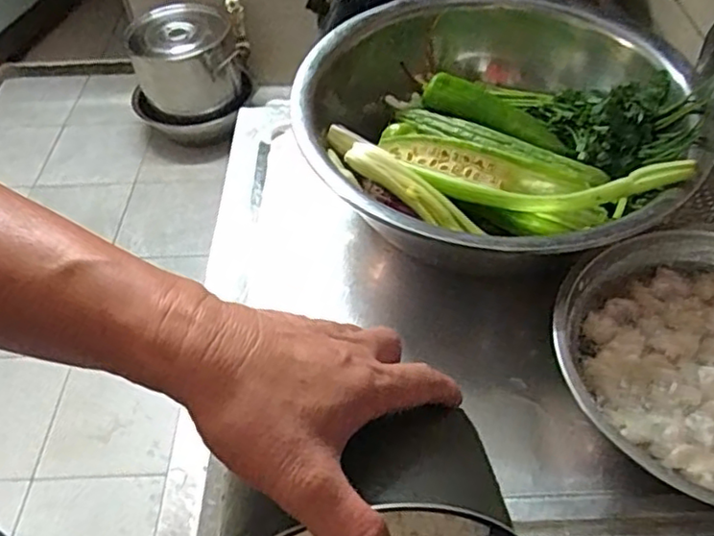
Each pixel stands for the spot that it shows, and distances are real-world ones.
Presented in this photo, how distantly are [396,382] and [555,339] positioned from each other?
0.26 meters

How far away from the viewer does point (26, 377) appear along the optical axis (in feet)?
4.95

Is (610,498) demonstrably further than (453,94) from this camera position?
No

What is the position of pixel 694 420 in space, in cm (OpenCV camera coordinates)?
(26.6, 12.0, 50.4)

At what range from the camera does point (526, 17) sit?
78.9 cm

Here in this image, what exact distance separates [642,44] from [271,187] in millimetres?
507

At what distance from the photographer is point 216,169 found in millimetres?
2266

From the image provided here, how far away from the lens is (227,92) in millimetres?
2147

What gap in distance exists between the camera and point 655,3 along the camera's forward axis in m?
1.12

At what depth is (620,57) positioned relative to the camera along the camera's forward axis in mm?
751

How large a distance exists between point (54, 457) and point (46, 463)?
0.02 m

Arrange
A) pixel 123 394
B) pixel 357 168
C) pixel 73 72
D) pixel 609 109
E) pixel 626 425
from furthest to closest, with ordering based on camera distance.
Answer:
pixel 73 72
pixel 123 394
pixel 609 109
pixel 357 168
pixel 626 425

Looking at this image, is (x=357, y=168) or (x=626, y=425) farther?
(x=357, y=168)

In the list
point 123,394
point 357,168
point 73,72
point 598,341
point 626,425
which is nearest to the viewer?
point 626,425

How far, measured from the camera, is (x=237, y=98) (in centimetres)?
214.7

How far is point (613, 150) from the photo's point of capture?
71.2cm

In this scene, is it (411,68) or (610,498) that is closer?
(610,498)

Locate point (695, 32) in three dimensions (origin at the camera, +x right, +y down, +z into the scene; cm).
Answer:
(59.9, -41.7, 112.5)

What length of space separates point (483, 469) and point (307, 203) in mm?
591

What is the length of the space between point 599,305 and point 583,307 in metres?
0.03

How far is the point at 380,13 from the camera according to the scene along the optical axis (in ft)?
2.52

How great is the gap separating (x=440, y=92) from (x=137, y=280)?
0.59 metres

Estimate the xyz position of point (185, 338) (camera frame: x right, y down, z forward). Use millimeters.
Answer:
(-69, 29, 269)
